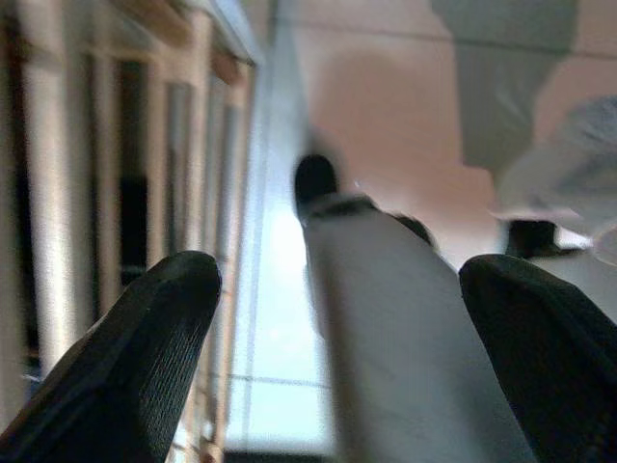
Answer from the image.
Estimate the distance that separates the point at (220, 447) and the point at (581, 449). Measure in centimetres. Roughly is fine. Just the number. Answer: 65
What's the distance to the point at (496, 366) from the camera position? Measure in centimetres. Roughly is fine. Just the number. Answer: 9
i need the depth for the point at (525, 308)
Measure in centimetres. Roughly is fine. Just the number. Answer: 8
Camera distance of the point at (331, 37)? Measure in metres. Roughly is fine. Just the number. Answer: 0.56
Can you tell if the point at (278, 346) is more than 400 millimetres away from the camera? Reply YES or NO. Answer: YES
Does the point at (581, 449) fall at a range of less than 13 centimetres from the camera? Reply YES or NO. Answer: YES
